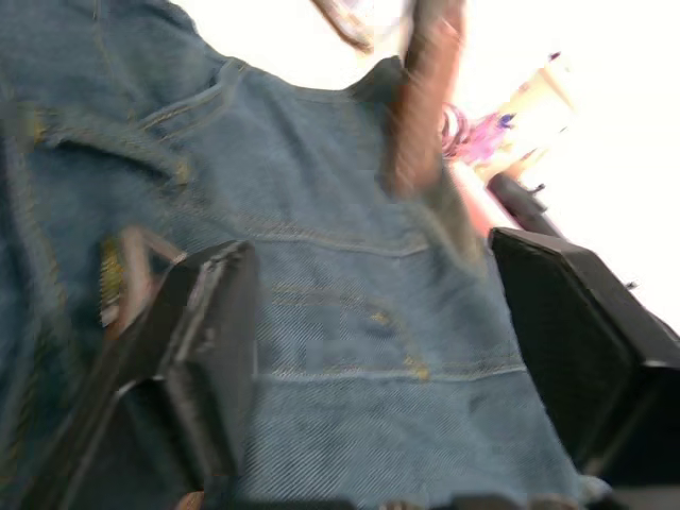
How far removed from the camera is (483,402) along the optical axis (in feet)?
0.707

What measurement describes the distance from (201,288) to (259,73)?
25.1 centimetres

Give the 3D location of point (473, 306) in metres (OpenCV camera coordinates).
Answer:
(0.084, 0.037, 0.267)

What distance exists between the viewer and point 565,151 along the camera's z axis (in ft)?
1.800

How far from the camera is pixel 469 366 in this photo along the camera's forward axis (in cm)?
22.7

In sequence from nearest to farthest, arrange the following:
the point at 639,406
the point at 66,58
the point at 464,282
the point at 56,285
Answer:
the point at 639,406, the point at 56,285, the point at 66,58, the point at 464,282

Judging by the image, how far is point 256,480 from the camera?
0.346 feet

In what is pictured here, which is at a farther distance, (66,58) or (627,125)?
(627,125)

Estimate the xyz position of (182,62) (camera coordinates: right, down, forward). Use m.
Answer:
(-0.080, -0.094, 0.210)

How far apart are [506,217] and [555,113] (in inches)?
6.35

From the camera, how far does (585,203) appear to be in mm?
526

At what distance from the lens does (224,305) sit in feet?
0.231

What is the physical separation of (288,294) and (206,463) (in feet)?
0.317

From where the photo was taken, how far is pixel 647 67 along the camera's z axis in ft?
1.672

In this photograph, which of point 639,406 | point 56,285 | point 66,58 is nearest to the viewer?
point 639,406

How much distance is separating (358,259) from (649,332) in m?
0.166

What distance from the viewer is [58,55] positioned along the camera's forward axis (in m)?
0.149

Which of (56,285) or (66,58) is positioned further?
(66,58)

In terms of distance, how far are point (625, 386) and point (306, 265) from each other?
137 mm

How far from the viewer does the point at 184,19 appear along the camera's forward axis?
223 millimetres

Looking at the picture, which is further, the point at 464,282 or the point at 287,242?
the point at 464,282

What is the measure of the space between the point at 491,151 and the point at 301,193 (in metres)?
0.403

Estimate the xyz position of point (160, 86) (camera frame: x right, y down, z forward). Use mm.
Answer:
(-79, -71, 183)
